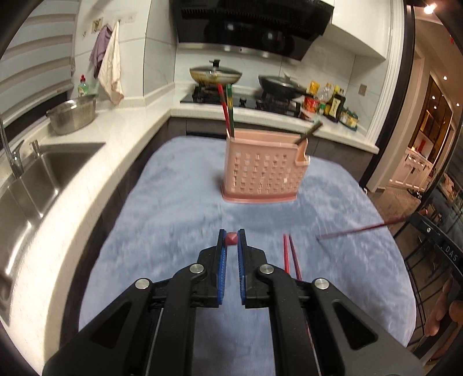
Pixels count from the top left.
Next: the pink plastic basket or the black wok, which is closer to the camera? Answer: pink plastic basket
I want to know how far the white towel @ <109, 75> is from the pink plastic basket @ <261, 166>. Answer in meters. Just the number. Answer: 0.805
